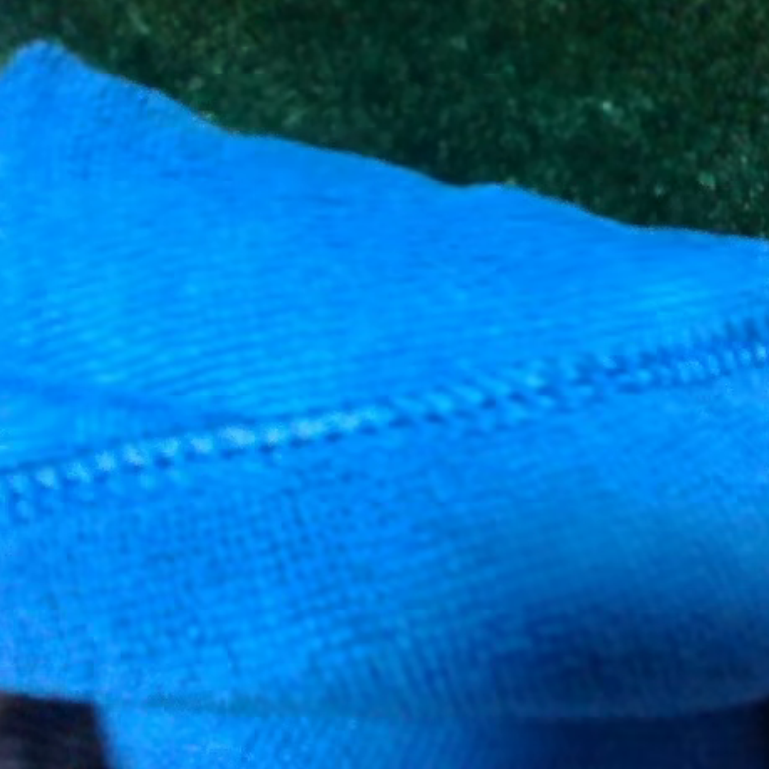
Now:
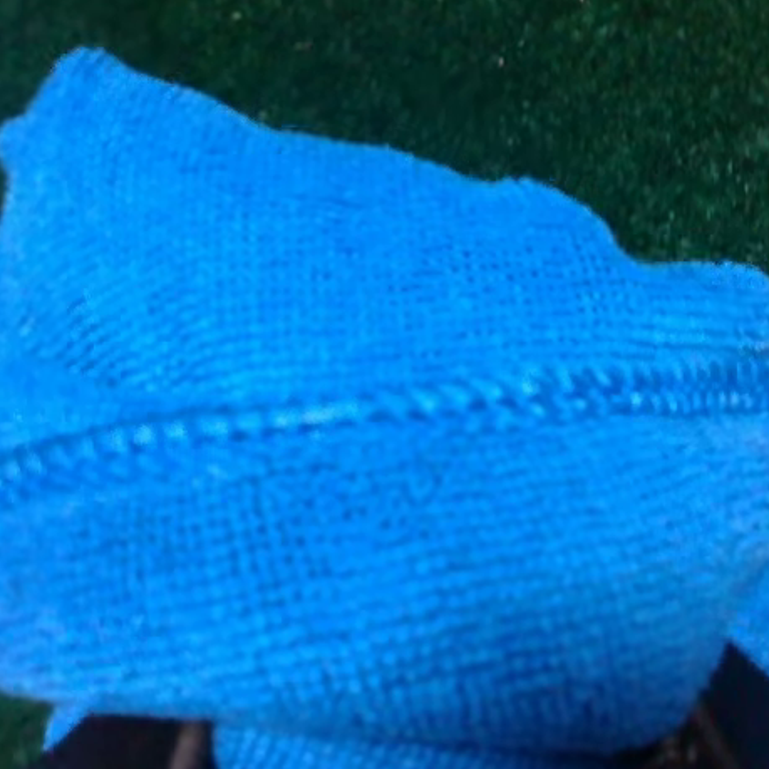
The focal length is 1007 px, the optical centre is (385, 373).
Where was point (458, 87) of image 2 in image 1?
[488, 50]
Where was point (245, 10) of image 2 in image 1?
out of view
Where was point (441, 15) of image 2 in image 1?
out of view
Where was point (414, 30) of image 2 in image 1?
out of view
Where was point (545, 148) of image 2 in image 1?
[618, 145]
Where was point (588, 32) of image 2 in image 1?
out of view
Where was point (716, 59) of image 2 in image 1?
out of view
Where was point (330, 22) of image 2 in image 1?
out of view
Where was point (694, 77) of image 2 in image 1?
out of view
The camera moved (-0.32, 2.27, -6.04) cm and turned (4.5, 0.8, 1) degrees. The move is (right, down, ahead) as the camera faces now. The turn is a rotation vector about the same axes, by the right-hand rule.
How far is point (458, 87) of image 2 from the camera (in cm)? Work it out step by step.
Same point in image 1: (488, 50)
Lens distortion: small
Corrected for the turn = (488, 50) rotated by (-4.5, -0.8, -1) degrees = (467, 134)
Parallax in y = 134 − 87 = 47 px
Pixels from centre = 134 − 373 = -239 px
Depth = (focal length × move down − pixels from centre × move ahead) ÷ parallax = (1007 × 2.27 − (-239) × (-6.04)) ÷ 47 = (2285.89 − 1443.56) ÷ 47 = 842.33 ÷ 47 = 17.9 cm
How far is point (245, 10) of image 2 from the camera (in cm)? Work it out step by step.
Same point in image 1: out of view, so can't triangulate
Depth by eye ≈ 17.8 cm
